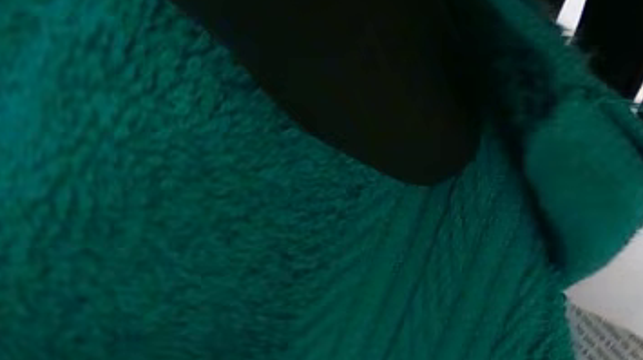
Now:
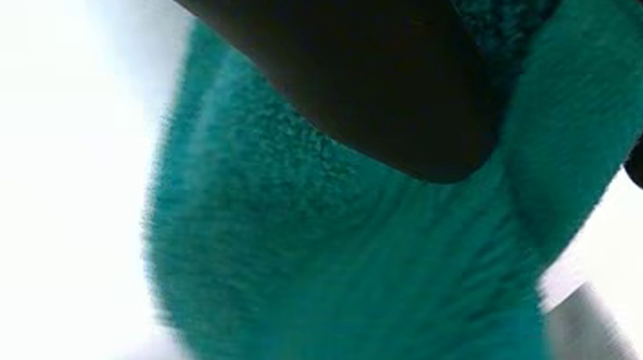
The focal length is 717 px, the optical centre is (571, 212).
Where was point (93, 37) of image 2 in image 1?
out of view
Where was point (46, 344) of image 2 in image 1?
out of view
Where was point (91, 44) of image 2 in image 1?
out of view
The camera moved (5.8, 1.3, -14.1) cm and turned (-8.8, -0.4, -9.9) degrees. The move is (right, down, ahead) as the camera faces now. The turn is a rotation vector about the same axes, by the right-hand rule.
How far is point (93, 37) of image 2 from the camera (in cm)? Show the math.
In image 1: out of view, so can't triangulate
Depth ≈ 28.4 cm
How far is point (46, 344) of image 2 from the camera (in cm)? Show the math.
In image 1: out of view, so can't triangulate
Depth ≈ 23.8 cm
